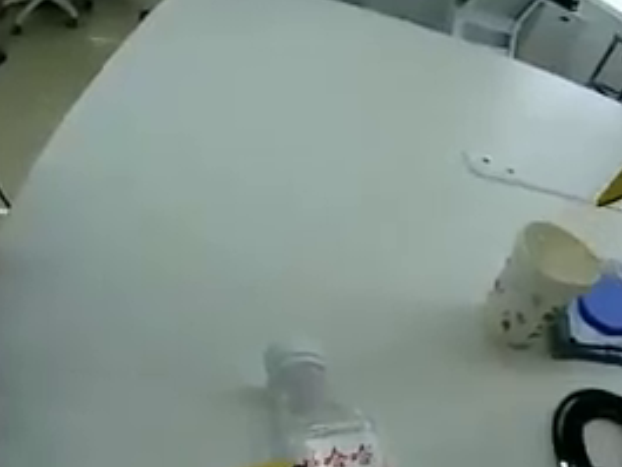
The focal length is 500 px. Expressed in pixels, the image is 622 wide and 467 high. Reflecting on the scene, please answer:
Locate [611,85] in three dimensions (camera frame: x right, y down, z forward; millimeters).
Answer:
(2041, -1096, 2902)

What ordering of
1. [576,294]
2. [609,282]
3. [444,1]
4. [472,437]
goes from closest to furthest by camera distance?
1. [472,437]
2. [576,294]
3. [609,282]
4. [444,1]

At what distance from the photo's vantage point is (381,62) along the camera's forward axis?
0.753 meters

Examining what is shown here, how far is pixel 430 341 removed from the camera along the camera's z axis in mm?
336

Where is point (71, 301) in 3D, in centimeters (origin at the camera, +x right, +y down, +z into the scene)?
(-16.0, 4.0, 29.3)

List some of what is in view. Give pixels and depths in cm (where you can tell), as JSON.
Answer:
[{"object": "coiled cable", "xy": [616, 454]}, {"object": "counter", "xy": [268, 163], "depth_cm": 45.8}]

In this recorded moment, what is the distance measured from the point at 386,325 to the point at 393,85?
1.478 feet

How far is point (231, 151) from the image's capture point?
45.6 cm

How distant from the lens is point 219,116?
19.66 inches

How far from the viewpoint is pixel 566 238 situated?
34.1cm

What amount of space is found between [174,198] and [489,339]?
271 mm

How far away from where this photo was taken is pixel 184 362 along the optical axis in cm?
28.2

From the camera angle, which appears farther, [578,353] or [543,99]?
[543,99]

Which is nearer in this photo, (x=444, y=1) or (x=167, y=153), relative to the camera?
(x=167, y=153)

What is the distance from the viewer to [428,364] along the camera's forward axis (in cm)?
32.0

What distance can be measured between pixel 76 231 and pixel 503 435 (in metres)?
0.329

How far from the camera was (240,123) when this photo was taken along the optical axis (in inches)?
19.70

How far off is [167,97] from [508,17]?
8.235 feet
